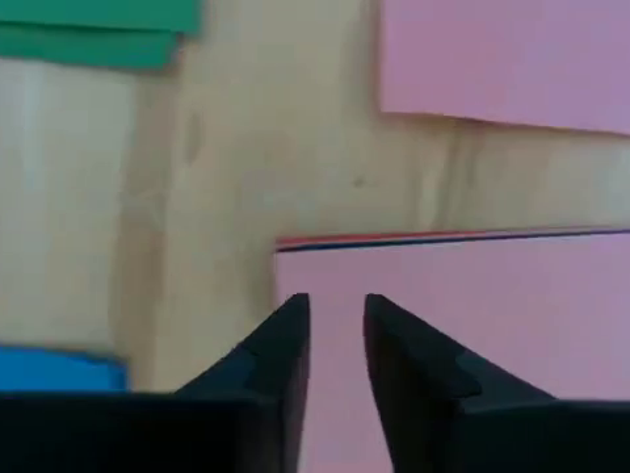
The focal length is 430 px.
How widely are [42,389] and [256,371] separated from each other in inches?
5.00

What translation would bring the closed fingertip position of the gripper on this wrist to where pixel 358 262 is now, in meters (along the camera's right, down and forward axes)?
(0.009, -0.011, 0.042)

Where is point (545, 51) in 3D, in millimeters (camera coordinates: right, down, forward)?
(79, -63, 148)

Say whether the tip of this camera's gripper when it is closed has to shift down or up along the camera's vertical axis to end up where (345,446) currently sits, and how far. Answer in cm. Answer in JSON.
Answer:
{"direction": "down", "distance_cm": 6.0}

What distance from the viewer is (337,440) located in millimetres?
161

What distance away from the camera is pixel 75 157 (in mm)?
136

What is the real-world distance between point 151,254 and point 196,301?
22 millimetres

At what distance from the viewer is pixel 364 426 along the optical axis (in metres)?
0.162

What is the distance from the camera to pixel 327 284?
0.152 meters

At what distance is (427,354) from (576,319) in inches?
4.88

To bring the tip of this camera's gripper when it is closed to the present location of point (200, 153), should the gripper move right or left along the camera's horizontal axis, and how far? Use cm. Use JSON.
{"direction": "left", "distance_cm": 4.5}

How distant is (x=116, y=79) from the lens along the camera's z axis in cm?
13.4

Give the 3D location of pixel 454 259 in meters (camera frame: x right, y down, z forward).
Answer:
(0.050, 0.008, 0.156)

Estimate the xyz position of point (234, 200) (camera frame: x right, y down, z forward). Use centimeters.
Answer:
(-2.8, -1.2, 14.4)

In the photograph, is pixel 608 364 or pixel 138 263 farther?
pixel 608 364

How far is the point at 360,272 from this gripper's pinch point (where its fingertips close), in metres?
0.044

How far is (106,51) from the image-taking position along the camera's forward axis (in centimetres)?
13.2

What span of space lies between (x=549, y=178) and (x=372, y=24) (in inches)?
3.27

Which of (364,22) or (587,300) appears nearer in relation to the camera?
(364,22)

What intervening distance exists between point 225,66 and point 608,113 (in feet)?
0.444

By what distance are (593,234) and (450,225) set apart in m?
0.056

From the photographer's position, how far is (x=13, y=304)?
0.140 metres

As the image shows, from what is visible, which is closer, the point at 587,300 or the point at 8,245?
the point at 8,245

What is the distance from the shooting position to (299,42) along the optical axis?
0.139m

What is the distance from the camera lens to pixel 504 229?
0.513 ft
